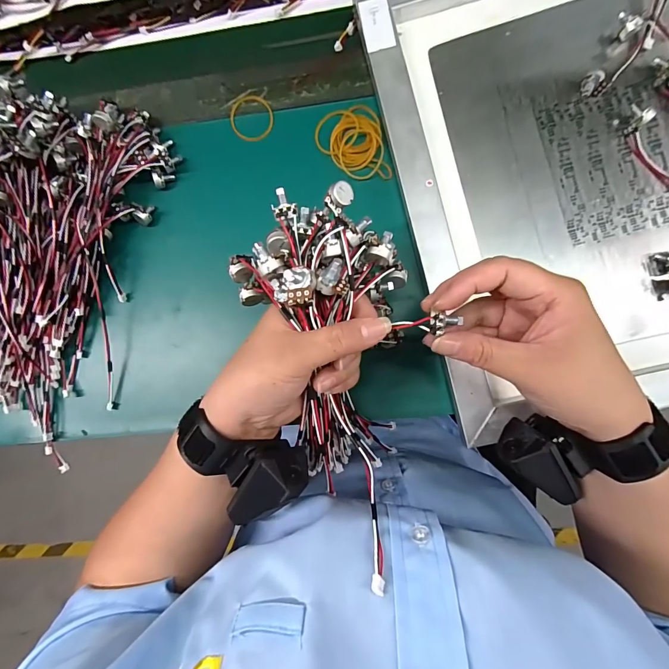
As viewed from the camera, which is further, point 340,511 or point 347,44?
point 347,44

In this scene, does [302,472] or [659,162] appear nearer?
[302,472]

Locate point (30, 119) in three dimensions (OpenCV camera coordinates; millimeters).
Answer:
(-253, -179, 298)

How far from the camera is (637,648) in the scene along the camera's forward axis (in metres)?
0.161

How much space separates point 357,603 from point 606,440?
16.8cm

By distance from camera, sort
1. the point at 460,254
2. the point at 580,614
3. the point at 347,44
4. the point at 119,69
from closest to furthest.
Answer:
the point at 580,614, the point at 460,254, the point at 347,44, the point at 119,69

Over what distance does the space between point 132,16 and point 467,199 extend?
1.248 feet

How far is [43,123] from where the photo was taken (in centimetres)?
30.2

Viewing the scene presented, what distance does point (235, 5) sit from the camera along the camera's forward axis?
35.6 cm

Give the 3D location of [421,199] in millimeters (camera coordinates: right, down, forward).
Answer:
(76, -117, 311)

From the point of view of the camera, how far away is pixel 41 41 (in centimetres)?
37.3

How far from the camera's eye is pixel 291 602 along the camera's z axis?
0.174 metres

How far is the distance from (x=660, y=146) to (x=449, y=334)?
0.286 meters

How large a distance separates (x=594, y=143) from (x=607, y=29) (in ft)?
0.344

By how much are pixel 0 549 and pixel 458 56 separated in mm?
1618

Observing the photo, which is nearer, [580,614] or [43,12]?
[580,614]

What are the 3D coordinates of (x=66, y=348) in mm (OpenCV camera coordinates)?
(-261, 14, 348)

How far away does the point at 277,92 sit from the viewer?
0.350 metres

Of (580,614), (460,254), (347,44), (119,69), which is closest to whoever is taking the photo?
(580,614)

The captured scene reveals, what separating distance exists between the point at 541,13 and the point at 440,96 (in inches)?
4.57

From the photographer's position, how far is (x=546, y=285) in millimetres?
202

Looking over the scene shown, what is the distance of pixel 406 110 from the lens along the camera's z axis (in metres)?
0.316

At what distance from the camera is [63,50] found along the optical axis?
14.77 inches
